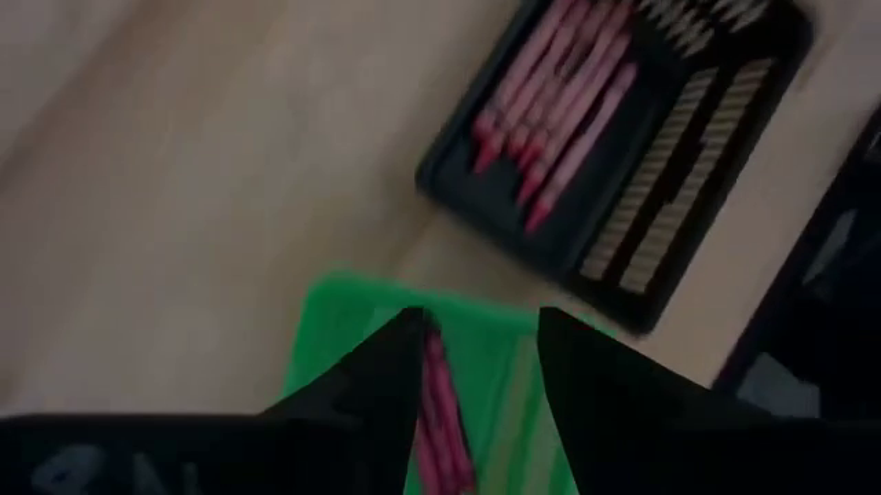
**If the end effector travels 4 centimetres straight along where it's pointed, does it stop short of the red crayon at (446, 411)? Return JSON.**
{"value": true}

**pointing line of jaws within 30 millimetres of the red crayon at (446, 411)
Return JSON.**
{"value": false}

